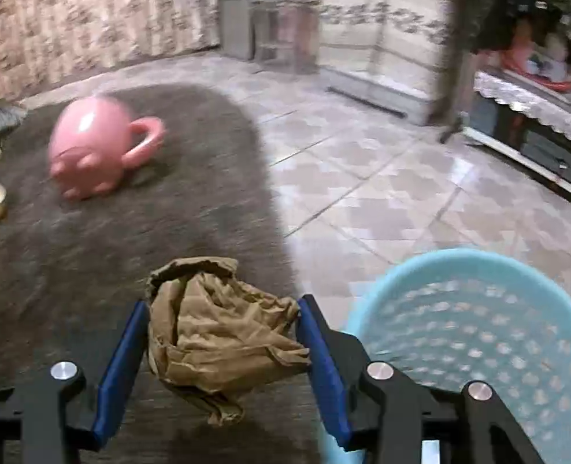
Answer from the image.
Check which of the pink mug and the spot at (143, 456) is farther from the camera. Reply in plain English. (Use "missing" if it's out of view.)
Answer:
In terms of distance to the camera, between the pink mug and the spot at (143, 456) the larger belongs to the pink mug.
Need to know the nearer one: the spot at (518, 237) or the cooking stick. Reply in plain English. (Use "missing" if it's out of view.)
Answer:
missing
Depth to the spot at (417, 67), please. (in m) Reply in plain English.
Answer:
Judging by eye, the spot at (417, 67) is 1.603 m from the camera.
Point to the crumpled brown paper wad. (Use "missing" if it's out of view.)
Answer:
(219, 333)
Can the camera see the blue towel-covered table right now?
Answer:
no
